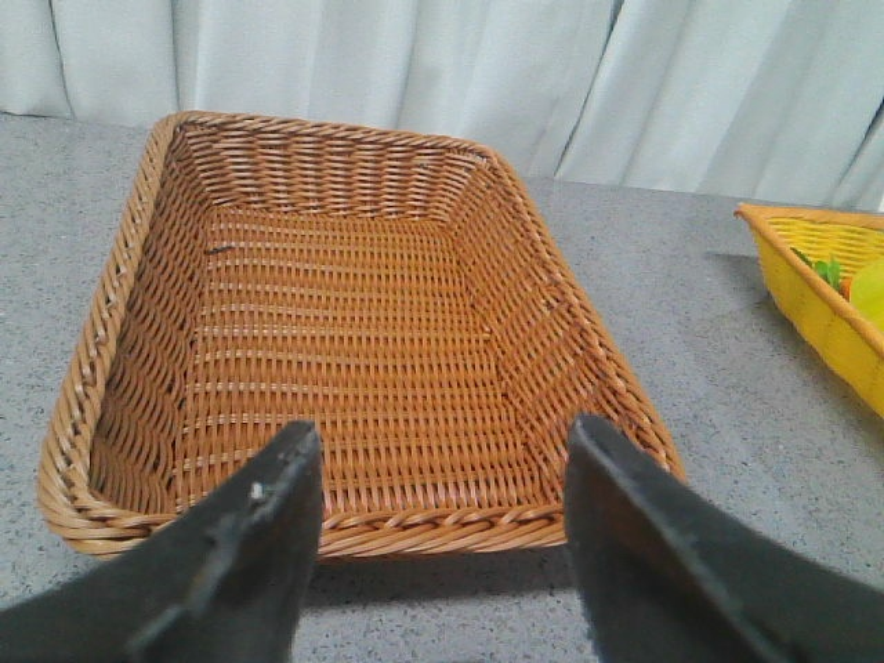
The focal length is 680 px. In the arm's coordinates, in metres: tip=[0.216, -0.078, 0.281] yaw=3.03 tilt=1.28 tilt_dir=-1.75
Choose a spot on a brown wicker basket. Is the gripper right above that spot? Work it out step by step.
Brown wicker basket: pixel (347, 531)
Spot straight below the gripper: below the image
Error right in the image: about -0.004 m
Error up in the image: about 0.064 m
Image right, in the arm's axes = (cos(yaw), sin(yaw)) = (cos(3.03), sin(3.03)) = (-0.994, 0.111)
Image up, in the arm's axes = (-sin(yaw), cos(yaw)) = (-0.111, -0.994)
Move = error right * image right + error up * image up = -0.004 * (-0.994, 0.111) + 0.064 * (-0.111, -0.994) = (-0.003, -0.064) m
New position = tip + move = (0.216, -0.078) + (-0.003, -0.064) = (0.213, -0.142) m
Length of the move = sqrt((-0.003)^2 + (-0.064)^2) = 0.064 m
Lined up (within 0.02 m)? 0.064 >= 0.02, so no
